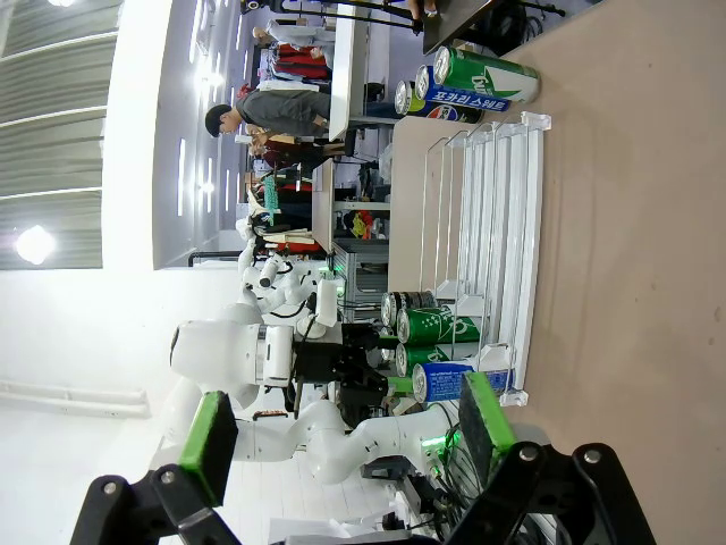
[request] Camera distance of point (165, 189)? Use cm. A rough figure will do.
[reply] It's about 410 cm away.
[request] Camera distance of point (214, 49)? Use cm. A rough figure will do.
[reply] It's about 480 cm away.
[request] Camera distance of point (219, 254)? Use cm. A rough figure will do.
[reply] It's about 474 cm away.
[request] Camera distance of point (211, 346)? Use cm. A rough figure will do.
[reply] It's about 53 cm away.
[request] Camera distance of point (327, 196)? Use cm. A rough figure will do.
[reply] It's about 257 cm away.
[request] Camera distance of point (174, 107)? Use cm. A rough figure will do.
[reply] It's about 404 cm away.
